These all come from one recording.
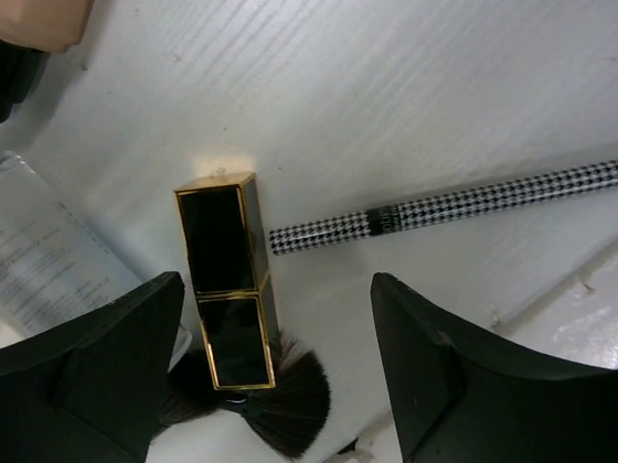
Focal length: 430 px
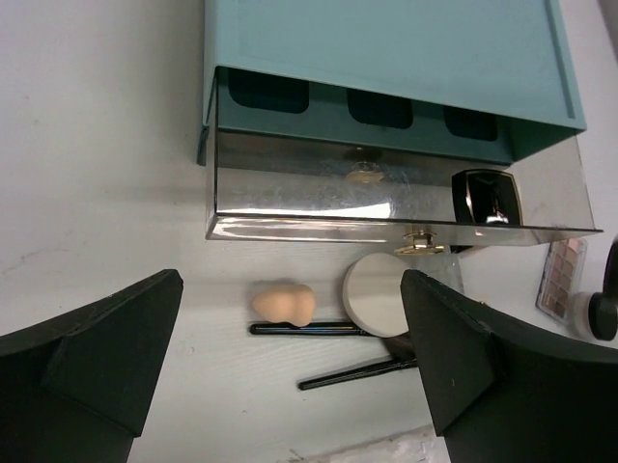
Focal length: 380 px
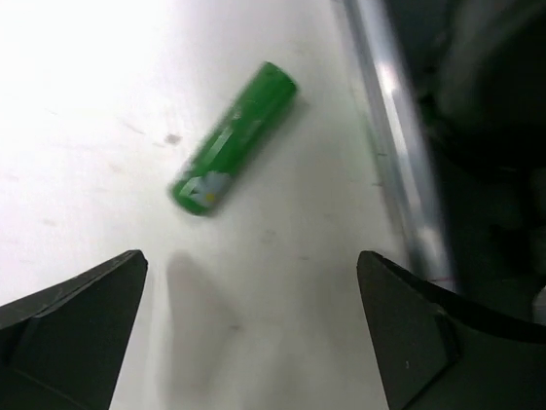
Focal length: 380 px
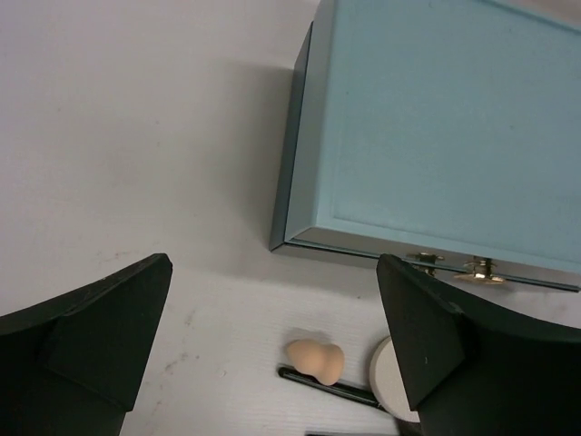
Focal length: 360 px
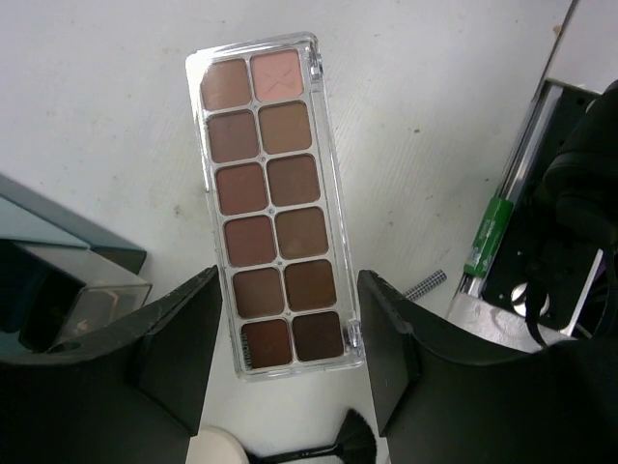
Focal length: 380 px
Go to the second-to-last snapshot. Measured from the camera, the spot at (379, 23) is 27.8 centimeters away.
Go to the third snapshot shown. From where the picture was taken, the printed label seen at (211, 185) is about 15.4 centimeters away.
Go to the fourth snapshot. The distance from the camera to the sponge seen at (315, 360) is 34.5 centimeters.
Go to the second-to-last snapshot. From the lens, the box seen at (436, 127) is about 27.2 centimeters away.
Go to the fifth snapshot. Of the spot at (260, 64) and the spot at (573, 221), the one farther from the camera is the spot at (573, 221).
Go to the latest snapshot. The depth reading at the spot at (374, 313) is 11.8 centimeters.
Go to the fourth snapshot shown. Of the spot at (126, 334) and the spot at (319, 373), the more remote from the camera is the spot at (319, 373).
